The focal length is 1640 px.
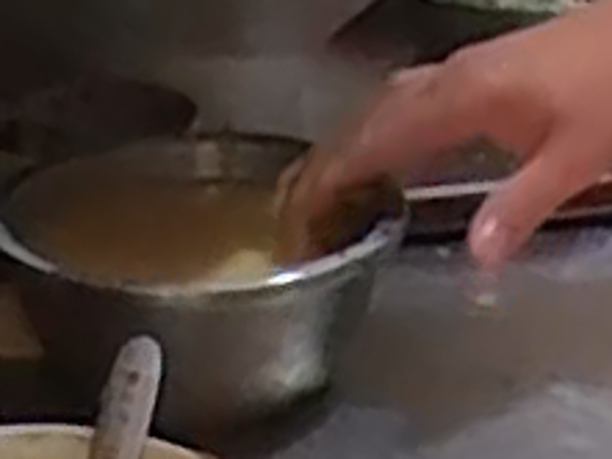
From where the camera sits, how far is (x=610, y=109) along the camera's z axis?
69.0 cm

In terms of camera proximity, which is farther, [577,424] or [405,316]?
[405,316]

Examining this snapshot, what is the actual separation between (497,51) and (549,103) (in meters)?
0.040

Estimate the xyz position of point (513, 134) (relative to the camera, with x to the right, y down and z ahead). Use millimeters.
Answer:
(89, -41, 714)

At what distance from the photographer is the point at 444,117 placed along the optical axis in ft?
2.362

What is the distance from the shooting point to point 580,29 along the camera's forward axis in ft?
2.365

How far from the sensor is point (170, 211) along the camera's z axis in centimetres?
84.8

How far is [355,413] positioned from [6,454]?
217 mm

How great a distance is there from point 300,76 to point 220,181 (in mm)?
289

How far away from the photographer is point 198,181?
0.849m

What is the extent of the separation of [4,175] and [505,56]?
30.0 centimetres

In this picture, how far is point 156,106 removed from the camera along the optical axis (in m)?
0.995

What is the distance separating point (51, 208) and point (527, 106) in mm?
261

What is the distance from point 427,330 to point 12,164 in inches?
9.43

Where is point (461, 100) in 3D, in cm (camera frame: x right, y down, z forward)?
(6.7, -5.6, 71.6)

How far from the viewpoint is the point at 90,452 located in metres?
0.565

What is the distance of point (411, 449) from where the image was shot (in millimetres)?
729

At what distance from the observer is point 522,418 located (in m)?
0.753

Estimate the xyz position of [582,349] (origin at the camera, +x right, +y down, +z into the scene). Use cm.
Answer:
(13.7, 6.0, 82.4)
